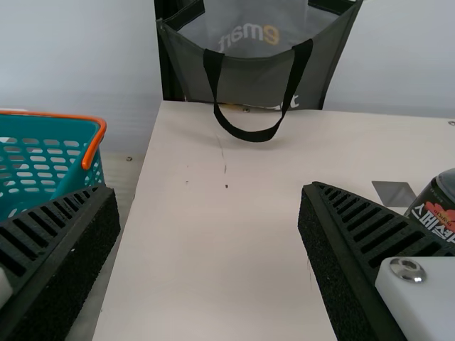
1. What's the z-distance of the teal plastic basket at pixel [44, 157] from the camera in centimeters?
47.2 centimetres
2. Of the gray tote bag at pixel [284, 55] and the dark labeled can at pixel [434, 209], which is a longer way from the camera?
the gray tote bag
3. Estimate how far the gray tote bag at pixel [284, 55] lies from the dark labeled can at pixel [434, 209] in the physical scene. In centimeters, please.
23.5 centimetres
